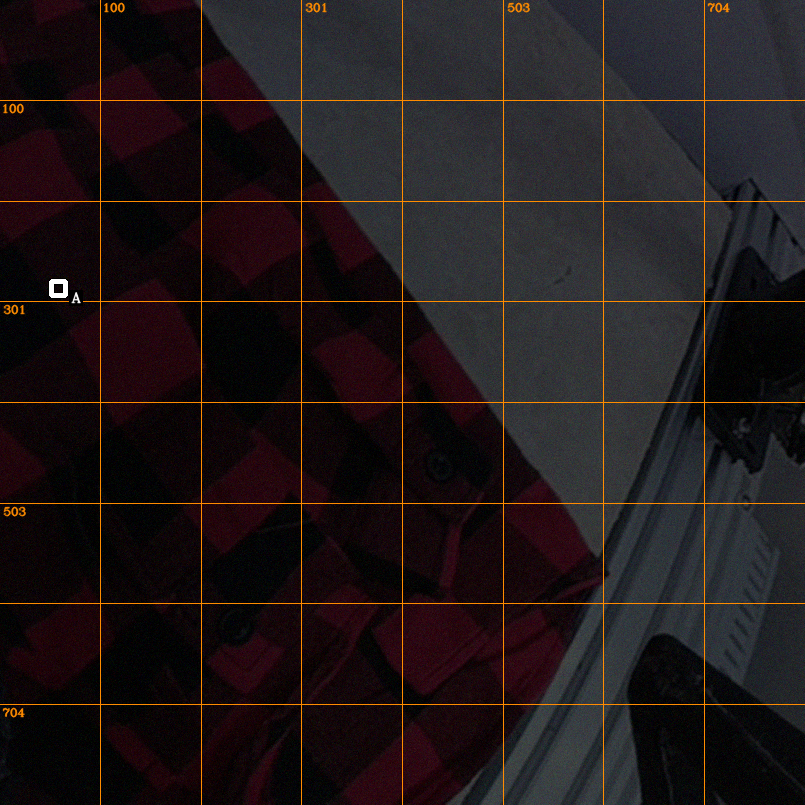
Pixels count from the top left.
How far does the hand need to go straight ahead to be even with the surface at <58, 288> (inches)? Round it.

6 inches

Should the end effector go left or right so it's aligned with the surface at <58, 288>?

Left

